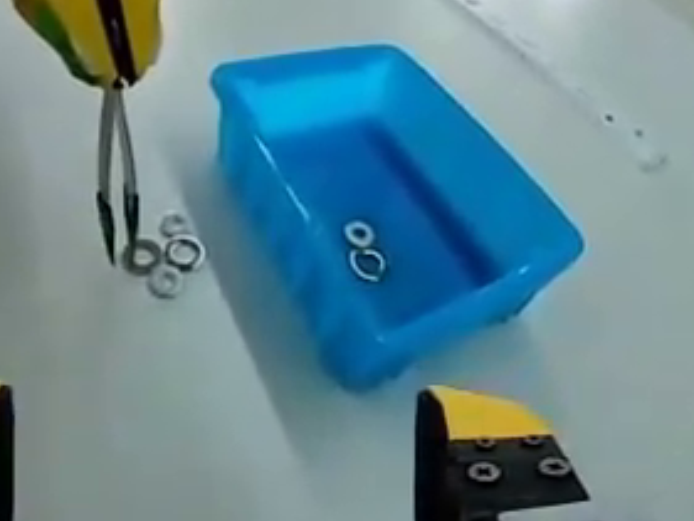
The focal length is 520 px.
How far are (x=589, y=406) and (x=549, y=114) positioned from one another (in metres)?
0.246

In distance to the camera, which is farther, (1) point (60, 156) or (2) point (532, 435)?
(1) point (60, 156)

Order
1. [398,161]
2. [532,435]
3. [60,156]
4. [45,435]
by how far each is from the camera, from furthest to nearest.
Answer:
[398,161] > [60,156] > [45,435] > [532,435]

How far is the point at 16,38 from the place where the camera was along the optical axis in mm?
301

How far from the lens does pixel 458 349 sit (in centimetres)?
23.9

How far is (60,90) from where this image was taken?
0.916 ft

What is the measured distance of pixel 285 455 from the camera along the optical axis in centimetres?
19.1

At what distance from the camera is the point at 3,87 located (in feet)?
0.879

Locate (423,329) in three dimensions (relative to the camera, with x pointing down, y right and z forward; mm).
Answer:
(24, 27, 177)

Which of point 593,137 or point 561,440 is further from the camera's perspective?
point 593,137

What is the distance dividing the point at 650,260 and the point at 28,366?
0.359m

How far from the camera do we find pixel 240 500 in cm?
17.6

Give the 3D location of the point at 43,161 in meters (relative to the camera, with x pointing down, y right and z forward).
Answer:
(-0.049, -0.162, 0.242)

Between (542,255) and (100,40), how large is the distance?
211 millimetres

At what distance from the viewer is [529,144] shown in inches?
14.06

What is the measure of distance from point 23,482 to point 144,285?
10.2 centimetres

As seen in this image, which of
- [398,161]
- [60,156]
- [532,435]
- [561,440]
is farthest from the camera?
[398,161]

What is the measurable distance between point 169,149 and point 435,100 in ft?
0.498

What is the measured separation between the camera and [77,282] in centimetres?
20.8

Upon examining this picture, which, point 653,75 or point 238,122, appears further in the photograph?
point 653,75

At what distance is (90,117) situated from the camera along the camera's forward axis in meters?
0.271

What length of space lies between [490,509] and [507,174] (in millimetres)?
182

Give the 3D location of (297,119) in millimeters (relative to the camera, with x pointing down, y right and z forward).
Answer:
(-80, -27, 291)
